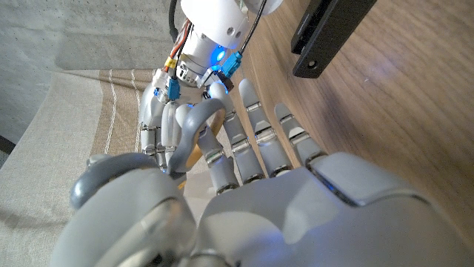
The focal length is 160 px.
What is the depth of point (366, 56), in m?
0.159
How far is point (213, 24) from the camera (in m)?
0.160
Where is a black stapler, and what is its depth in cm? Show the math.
Location: (325, 33)
Opposite edges: (304, 14), (343, 44)
Size in the image = √((343 − 304)² + (44 − 14)²) = 49 px
True size ≈ 5.6 cm
Depth = focal length × true size / size in the image = 160 × 5.6 / 49 = 18.3 cm
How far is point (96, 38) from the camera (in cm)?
75.0
